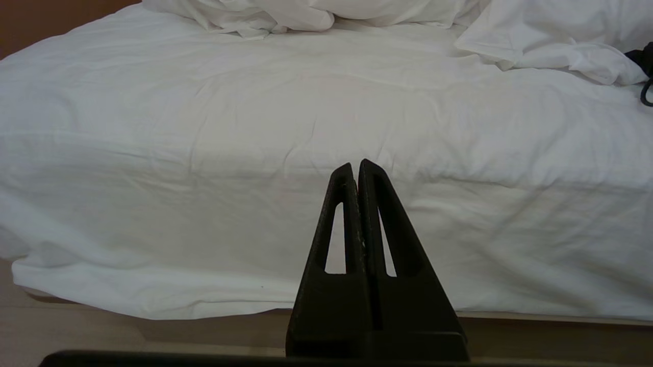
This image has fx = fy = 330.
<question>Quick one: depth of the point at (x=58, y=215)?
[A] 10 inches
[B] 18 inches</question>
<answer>B</answer>
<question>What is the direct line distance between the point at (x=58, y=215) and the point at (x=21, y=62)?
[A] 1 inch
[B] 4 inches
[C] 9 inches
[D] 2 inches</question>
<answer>C</answer>
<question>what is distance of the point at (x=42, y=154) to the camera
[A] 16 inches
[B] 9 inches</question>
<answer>A</answer>
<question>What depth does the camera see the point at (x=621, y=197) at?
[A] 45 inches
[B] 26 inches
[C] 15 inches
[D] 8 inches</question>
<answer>C</answer>
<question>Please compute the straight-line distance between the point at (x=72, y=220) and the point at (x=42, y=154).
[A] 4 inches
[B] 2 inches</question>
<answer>A</answer>
